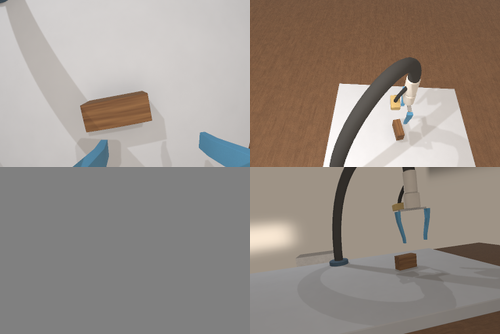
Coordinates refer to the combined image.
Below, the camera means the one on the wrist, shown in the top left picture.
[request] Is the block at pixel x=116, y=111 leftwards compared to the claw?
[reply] Yes.
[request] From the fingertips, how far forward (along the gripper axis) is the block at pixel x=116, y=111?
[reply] Roughly 2 in.
